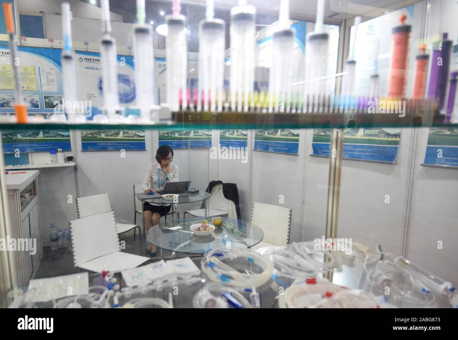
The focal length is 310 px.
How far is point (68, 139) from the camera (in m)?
3.298
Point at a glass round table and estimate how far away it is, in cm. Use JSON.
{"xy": [206, 243], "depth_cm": 192.8}
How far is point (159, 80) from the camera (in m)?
0.873
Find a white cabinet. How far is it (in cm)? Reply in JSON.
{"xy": [24, 223], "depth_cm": 236.3}
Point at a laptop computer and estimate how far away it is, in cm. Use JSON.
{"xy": [175, 187], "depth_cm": 290.5}
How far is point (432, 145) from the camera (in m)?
1.795
